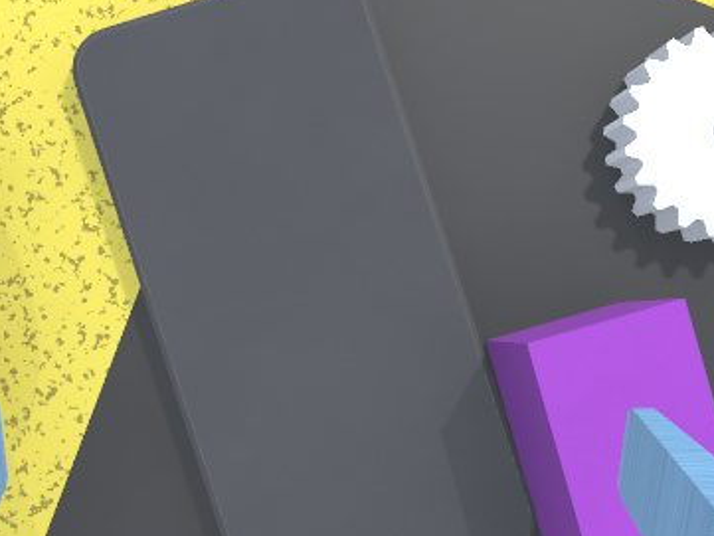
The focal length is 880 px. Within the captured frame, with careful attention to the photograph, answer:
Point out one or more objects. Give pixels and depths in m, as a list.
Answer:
- phone (305,297): 0.216 m
- block (582,507): 0.191 m

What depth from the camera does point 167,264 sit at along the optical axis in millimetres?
214

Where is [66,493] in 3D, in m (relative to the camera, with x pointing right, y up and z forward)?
(-0.073, -0.056, 0.216)

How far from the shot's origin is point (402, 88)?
23.1 centimetres

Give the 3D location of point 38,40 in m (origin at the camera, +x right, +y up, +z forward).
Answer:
(-0.081, 0.058, 0.223)

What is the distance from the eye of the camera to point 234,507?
0.693ft

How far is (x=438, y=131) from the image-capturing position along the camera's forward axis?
0.757ft

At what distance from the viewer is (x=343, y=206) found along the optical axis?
219 millimetres

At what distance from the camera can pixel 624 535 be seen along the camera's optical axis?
192mm

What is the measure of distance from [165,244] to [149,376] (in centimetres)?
3.4

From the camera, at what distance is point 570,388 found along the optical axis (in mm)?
193

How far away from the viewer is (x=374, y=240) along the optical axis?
0.718ft
